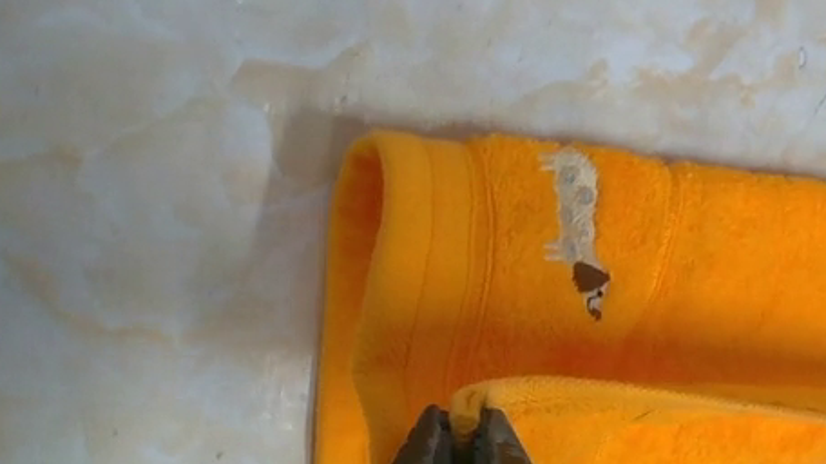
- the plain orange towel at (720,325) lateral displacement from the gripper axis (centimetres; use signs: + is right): +8.5
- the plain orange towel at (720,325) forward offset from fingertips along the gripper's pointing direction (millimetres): 87
